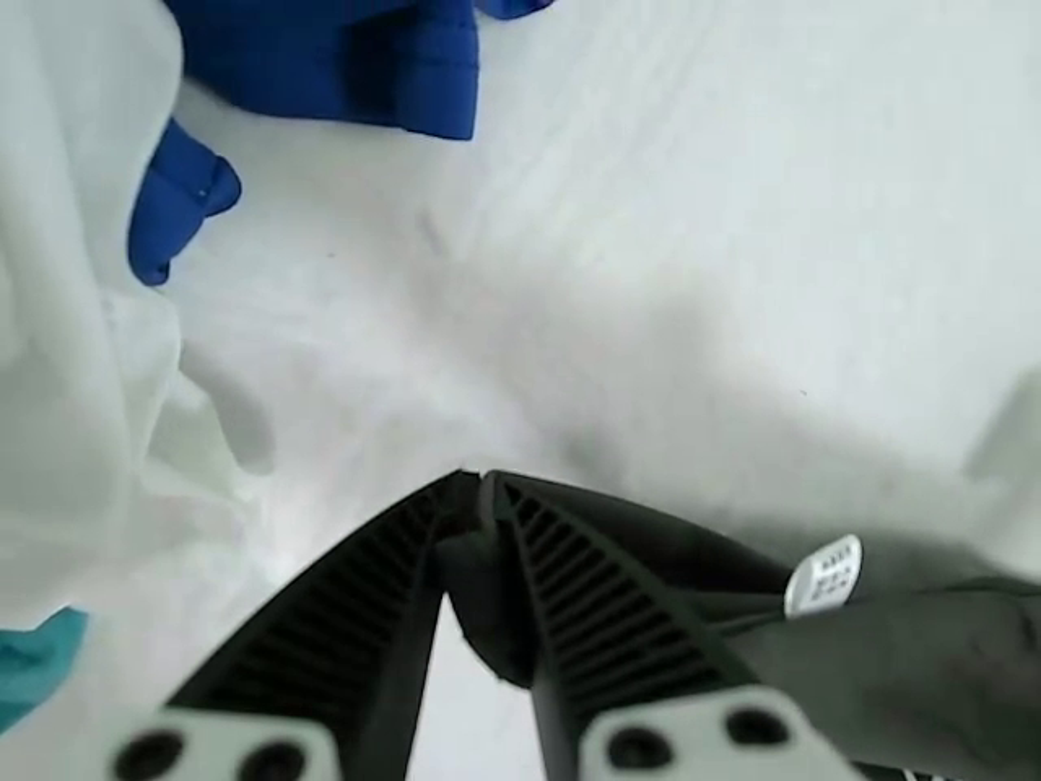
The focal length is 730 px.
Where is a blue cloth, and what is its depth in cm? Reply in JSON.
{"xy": [189, 186], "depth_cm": 12.3}
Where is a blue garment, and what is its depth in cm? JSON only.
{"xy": [392, 64], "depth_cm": 12.6}
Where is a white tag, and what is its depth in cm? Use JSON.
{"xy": [822, 584], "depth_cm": 16.0}
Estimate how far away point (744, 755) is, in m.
0.071
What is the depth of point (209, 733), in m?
0.073
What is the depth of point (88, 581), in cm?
16.1
